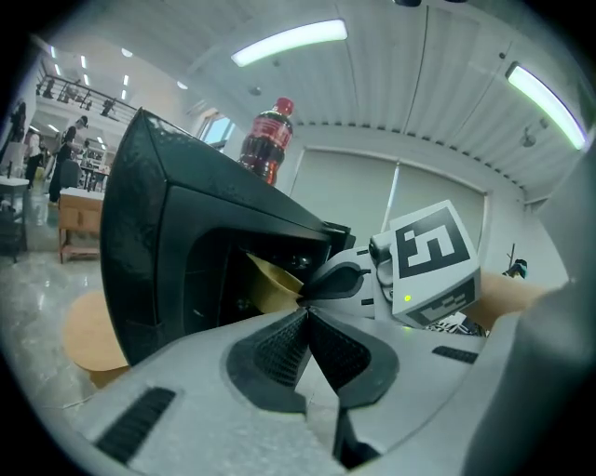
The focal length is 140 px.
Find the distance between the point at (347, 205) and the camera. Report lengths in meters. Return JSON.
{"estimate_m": 2.194}
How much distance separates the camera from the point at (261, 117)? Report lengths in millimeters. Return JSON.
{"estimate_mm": 150}
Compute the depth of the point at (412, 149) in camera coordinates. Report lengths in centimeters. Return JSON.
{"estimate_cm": 160.8}
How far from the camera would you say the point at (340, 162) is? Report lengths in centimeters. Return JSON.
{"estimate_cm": 224.6}
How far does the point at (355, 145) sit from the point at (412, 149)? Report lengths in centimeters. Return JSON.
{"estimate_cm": 90.6}
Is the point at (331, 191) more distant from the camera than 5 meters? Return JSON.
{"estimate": false}
